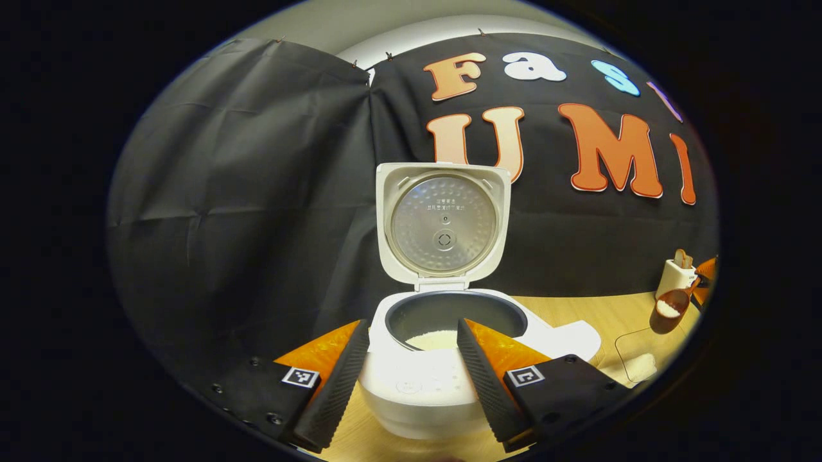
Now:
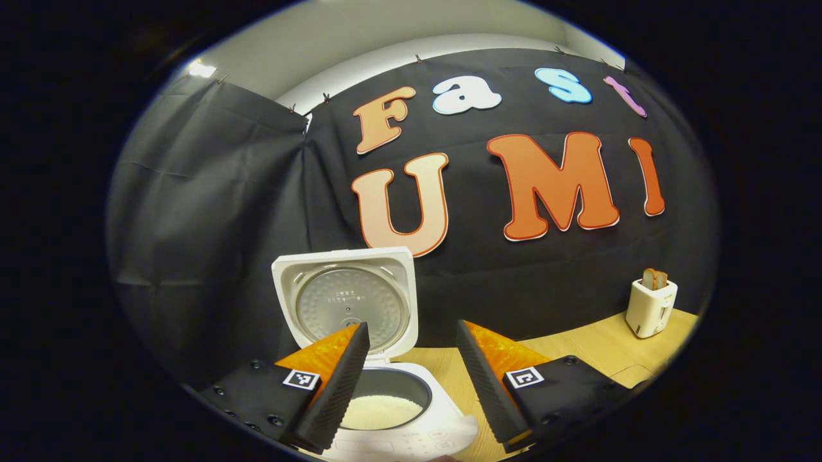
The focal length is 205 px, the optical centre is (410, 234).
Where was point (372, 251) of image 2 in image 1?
[475, 166]
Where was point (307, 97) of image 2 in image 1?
[367, 55]
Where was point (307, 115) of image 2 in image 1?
[368, 70]
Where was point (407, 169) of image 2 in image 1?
[485, 116]
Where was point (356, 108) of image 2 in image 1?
[426, 64]
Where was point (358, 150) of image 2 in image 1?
[434, 97]
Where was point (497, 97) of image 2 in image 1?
[562, 74]
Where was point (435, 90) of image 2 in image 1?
[505, 59]
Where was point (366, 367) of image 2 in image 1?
[445, 288]
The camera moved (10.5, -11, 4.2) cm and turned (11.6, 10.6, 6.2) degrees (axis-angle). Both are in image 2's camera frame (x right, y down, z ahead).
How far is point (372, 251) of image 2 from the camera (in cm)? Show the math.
Match in image 1: (475, 166)
Lens distortion: too large to triangulate
Depth: about 33.3 cm
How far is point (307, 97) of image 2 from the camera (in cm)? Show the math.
Match in image 1: (367, 55)
Lens distortion: too large to triangulate
Depth: about 96.3 cm
